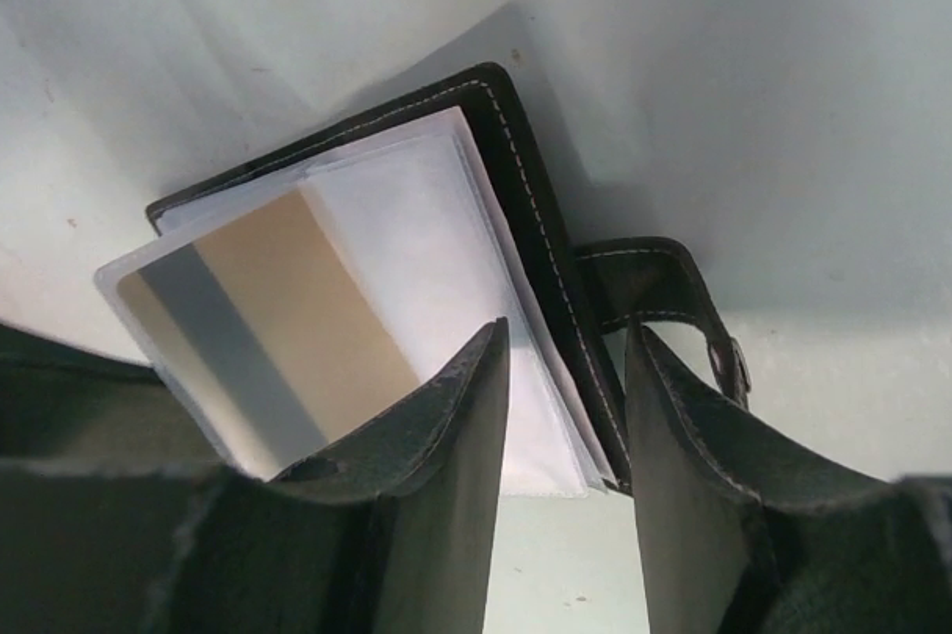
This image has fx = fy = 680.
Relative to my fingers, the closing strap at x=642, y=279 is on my right.
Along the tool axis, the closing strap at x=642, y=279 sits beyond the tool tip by 1 cm.
